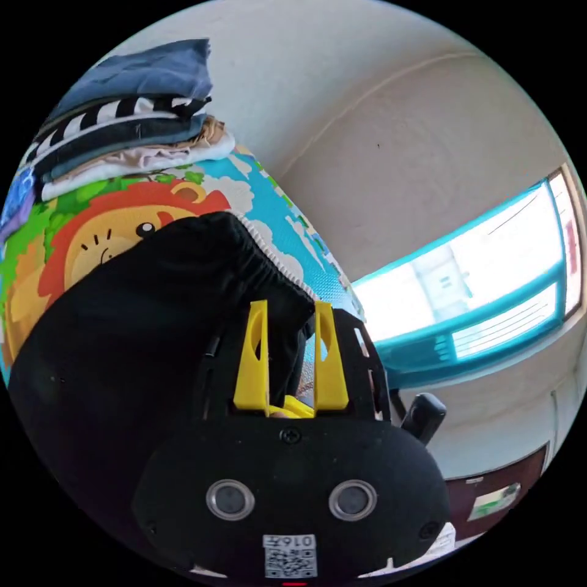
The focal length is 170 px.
Where along the depth axis is the point at (321, 205), counting from the camera? Use mm. No need to be exact.
about 1170 millimeters
Where along the depth axis is the point at (306, 373), counting from the camera? Use mm. No need to be exact.
about 261 millimeters
Where along the depth axis is the point at (354, 218), counting from the camera? Use mm. No need to be exact.
about 1097 millimeters
Where along the depth axis is the point at (384, 342), counting from the camera? Use mm. No need to be exact.
about 1699 millimeters
Where along the depth axis is the point at (392, 347), counting from the camera? Use mm. No need to be exact.
about 1654 millimeters
Where along the depth axis is the point at (291, 162), counting from the camera? Use mm. No need to be exact.
about 1047 millimeters
Can you estimate how far the point at (306, 373) is from the point at (392, 347)? Use mm. No need to be exact.
about 1792 millimeters
In this photo, does the point at (336, 205) lie less than 2000 millimeters from the point the shot was taken from? (yes/no)
yes
